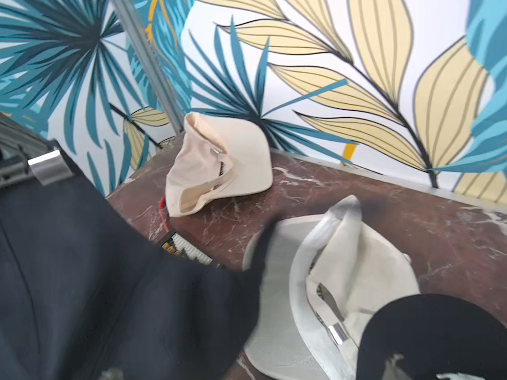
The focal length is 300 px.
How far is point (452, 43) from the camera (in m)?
0.362
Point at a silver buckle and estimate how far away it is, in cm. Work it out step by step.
Position in the image: (47, 170)
Endpoints: (34, 175), (65, 161)
Apparent size = √((65 - 34)² + (175 - 161)²) = 34 px
True size ≈ 2.1 cm
Depth = focal length × true size / apparent size = 300 × 2.1 / 34 = 18.5 cm
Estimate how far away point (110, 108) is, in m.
0.743
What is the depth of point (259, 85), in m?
0.601
